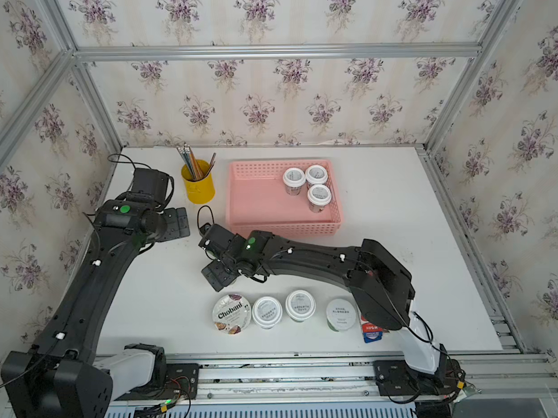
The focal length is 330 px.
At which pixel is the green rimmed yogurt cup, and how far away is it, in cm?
(340, 314), 78.9 cm
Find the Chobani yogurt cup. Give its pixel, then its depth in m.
(232, 313), 0.799 m
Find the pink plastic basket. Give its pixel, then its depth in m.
(257, 199), 1.094 m
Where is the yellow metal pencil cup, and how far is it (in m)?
(200, 191), 1.013 m
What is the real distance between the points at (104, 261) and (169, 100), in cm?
75.7
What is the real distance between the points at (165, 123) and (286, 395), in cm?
91.3
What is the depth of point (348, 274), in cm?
50.9
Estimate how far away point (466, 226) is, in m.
1.074
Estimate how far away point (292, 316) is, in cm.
77.9
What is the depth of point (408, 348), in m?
0.600
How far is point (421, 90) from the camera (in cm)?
110.4
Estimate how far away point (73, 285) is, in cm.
44.3
